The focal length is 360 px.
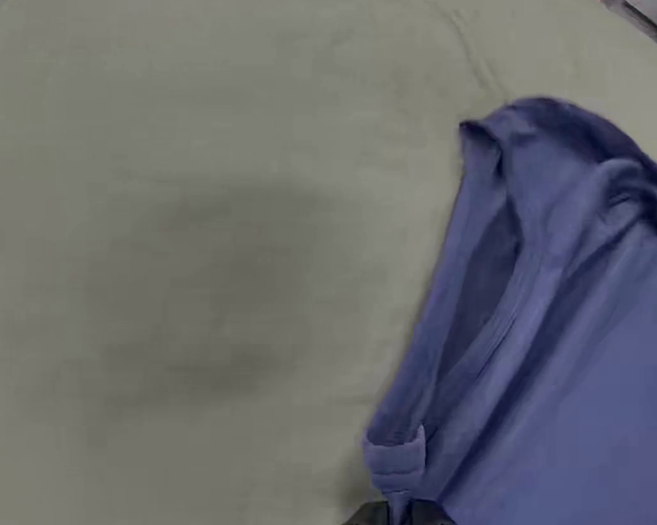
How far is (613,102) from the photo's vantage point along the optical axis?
1.077 ft

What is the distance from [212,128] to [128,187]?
5.7cm

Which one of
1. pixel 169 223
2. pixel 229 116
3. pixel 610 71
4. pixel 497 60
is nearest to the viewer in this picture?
pixel 169 223

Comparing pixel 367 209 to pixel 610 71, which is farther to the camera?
pixel 610 71

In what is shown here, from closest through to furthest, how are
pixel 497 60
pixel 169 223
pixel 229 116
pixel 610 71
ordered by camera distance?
pixel 169 223 < pixel 229 116 < pixel 497 60 < pixel 610 71

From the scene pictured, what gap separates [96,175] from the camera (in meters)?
0.183

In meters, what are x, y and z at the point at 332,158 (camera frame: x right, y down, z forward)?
(0.001, -0.058, 0.201)

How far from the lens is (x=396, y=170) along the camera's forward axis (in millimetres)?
203

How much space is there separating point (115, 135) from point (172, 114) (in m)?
0.037

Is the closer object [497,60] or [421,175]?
[421,175]

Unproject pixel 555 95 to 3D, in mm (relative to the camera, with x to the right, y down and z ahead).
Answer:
(207, -177, 290)

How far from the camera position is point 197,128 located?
0.665ft

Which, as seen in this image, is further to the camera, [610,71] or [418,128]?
[610,71]

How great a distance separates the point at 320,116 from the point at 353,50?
0.299 feet

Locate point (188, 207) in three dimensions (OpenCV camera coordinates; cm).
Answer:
(-7.1, -3.0, 18.1)

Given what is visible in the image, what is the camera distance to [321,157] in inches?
7.89

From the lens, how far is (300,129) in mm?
209

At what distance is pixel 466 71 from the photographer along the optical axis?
27.2 cm

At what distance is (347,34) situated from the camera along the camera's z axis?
0.892ft

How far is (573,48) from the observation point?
1.254 feet

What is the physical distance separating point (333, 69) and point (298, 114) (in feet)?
0.194

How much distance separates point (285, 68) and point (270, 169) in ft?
0.321

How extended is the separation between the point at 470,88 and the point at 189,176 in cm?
21.6
